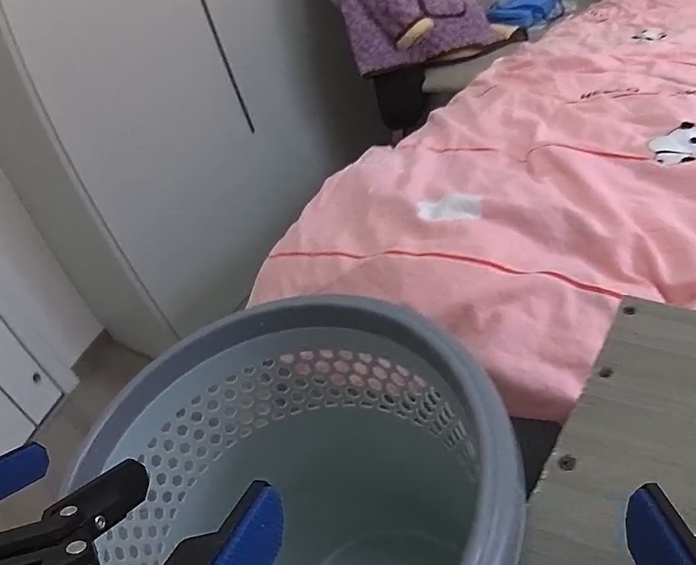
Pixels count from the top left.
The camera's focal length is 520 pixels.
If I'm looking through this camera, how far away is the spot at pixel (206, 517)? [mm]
The camera is 350 mm from the spot at pixel (206, 517).

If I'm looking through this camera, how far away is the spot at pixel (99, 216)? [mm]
The camera is 1121 mm from the spot at pixel (99, 216).

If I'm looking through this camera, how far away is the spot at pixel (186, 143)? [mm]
The camera is 1278 mm from the spot at pixel (186, 143).

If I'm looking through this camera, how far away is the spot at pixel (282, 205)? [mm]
The camera is 1576 mm from the spot at pixel (282, 205).

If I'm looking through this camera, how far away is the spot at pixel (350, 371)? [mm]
The camera is 336 mm from the spot at pixel (350, 371).

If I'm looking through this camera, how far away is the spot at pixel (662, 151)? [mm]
The camera is 514 mm from the spot at pixel (662, 151).

